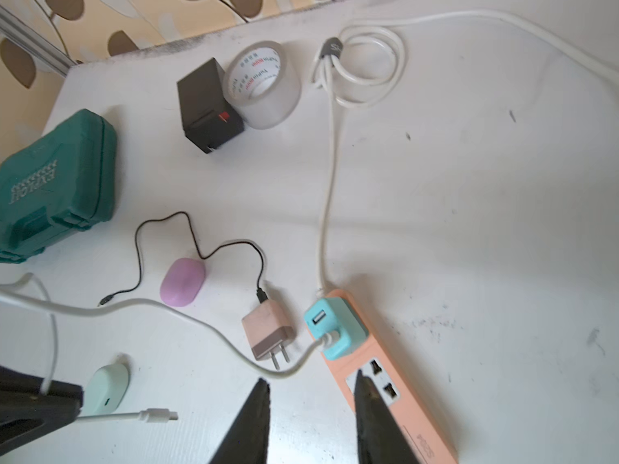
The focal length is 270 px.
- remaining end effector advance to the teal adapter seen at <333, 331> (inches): 4.4
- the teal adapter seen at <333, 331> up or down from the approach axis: down
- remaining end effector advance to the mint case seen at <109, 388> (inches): 6.4
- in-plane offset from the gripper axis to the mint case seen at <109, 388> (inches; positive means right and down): [-9.8, +8.5]
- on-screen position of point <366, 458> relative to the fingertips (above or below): below
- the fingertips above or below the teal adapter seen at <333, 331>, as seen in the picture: below
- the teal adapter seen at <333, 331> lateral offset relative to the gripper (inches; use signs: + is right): +0.8
